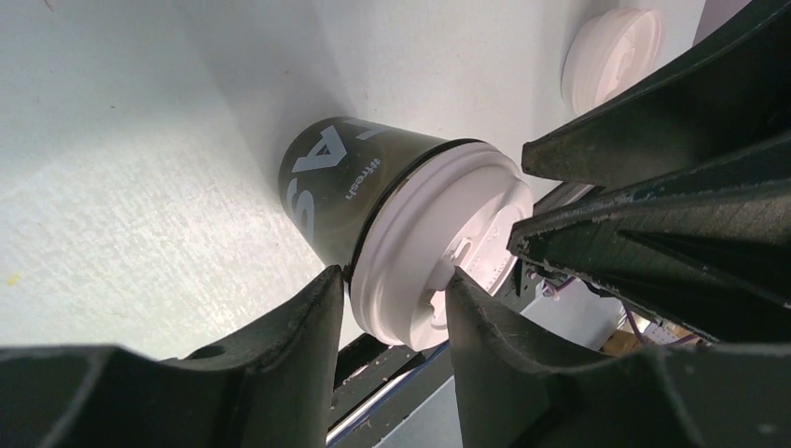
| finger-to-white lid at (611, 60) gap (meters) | 0.278 |
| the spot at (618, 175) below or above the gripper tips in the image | above |
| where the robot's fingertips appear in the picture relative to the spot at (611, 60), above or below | below |
